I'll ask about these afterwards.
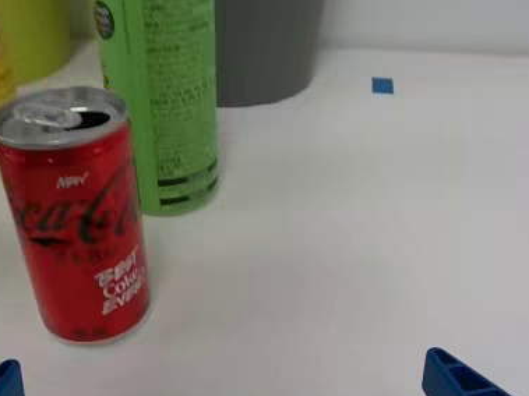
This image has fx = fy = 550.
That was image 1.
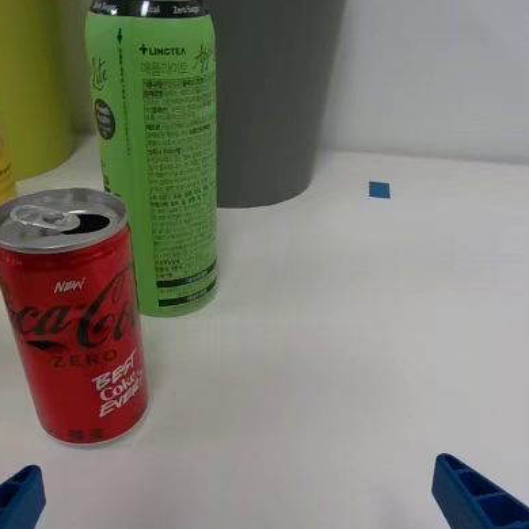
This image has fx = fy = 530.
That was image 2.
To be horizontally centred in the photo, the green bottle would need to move right.
